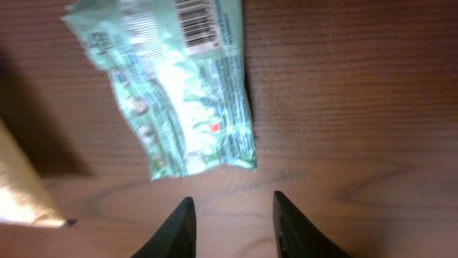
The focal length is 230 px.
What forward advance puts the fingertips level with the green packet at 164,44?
The green packet at 164,44: 3.5 centimetres.
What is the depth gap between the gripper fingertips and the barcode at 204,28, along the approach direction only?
Roughly 3.5 centimetres.
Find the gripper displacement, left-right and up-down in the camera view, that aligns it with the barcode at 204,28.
Slide 1.0 centimetres left and 6.9 centimetres up.
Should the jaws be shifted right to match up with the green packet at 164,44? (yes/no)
No
